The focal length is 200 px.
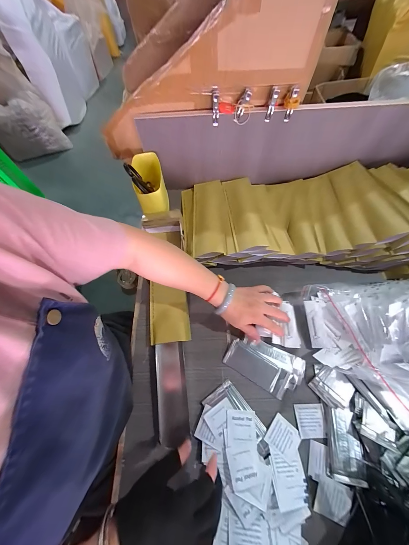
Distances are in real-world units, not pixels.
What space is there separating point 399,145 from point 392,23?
1.604 meters

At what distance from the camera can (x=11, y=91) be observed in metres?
1.701

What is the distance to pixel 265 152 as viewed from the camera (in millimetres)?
507

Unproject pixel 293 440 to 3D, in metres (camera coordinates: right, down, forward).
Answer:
(0.151, 0.287, 0.346)

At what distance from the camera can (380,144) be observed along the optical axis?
0.509 metres

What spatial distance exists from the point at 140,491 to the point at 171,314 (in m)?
0.260

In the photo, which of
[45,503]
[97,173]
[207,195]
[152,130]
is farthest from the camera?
[97,173]

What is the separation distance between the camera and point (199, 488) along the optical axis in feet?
0.827

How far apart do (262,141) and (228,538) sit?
2.375 ft

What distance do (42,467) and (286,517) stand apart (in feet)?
1.126

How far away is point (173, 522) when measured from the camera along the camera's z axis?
0.231m

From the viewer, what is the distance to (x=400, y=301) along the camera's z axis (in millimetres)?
342

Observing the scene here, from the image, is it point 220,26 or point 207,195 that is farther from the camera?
point 207,195

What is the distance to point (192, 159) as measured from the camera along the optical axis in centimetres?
55.6

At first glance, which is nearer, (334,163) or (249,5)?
(249,5)

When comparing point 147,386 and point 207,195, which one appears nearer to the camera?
point 147,386

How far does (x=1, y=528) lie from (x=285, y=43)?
2.390 ft

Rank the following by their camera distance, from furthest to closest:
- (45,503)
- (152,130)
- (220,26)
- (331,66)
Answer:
(331,66) → (152,130) → (220,26) → (45,503)

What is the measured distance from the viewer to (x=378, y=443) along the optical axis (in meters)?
0.318

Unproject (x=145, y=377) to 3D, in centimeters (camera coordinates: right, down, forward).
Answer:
(-11.6, 20.7, 39.9)

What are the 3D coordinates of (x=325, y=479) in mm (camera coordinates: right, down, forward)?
(188, 322, 316)

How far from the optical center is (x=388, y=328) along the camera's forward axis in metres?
0.340

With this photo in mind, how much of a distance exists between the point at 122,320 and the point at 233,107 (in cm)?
56.5
